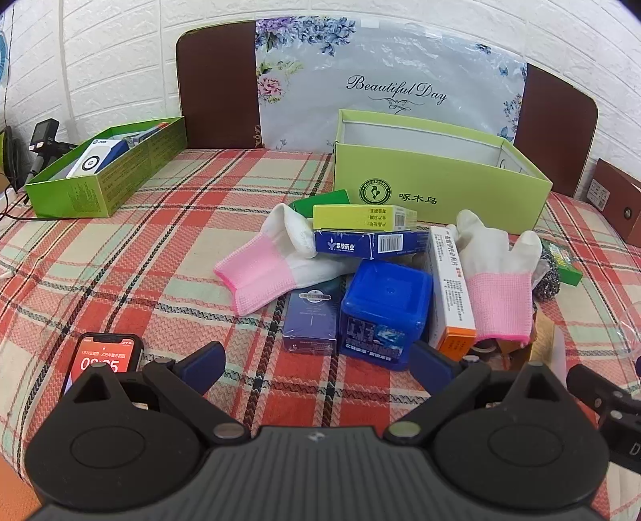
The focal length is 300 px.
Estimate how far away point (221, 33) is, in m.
0.377
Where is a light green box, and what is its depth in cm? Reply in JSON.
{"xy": [435, 169], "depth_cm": 28.5}
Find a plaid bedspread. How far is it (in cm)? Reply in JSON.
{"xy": [136, 272], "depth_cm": 26.5}
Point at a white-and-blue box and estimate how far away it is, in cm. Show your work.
Pixel: (363, 245)
Endpoints: (371, 231), (371, 259)
Apparent span = 259 − 231 = 28 px
True span ≈ 1.9 cm
Distance from the camera = focal length × true span / apparent span = 300 × 1.9 / 28 = 20.4 cm
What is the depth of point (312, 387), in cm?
19.1
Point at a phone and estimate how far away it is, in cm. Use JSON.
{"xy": [121, 351], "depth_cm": 19.2}
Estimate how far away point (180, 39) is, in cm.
38.5
